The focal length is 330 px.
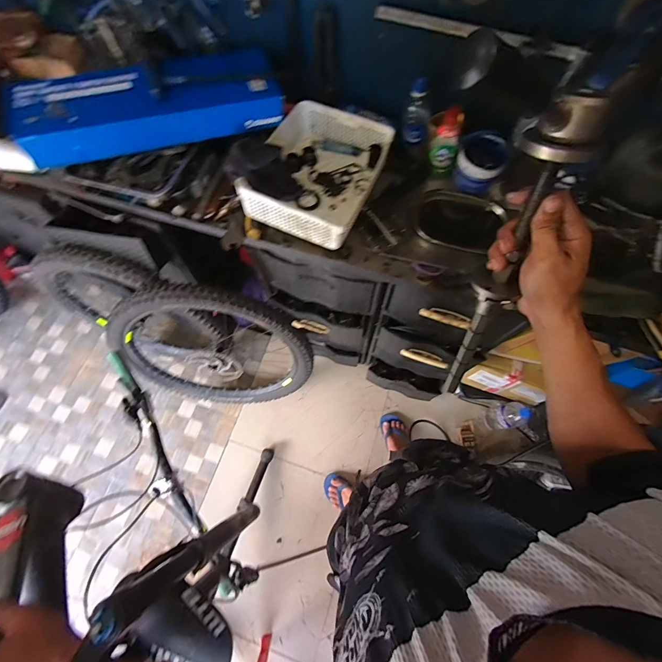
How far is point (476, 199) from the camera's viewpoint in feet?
2.521

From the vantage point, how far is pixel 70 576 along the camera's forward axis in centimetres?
119.6

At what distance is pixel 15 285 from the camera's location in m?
1.578

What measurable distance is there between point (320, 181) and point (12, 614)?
0.858 m

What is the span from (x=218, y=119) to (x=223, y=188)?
0.137 metres

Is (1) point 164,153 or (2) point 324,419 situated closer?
(1) point 164,153

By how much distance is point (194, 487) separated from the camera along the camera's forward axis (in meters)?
1.353

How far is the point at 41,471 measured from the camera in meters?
1.371

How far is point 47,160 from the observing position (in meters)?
0.637

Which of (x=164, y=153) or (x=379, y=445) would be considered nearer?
(x=164, y=153)

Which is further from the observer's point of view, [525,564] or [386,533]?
[386,533]

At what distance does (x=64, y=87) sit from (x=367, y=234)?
2.202 ft

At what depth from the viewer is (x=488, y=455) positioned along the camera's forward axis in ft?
4.160

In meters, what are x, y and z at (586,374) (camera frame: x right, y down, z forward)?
(0.277, 0.047, 0.357)

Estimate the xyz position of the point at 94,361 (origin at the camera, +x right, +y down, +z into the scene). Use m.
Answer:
(-1.100, 0.141, 1.539)

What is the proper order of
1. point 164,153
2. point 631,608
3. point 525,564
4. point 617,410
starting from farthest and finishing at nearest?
point 164,153 > point 617,410 > point 525,564 > point 631,608

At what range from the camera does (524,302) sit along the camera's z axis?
372 millimetres

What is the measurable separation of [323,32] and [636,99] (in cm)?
61.6

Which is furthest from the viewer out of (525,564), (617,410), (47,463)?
(47,463)

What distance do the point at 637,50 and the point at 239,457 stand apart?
160.6 centimetres

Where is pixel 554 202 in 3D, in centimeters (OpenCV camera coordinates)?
(21.4, -12.2, 31.6)

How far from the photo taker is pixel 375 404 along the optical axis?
1.442 meters

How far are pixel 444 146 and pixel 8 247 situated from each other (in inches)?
72.55
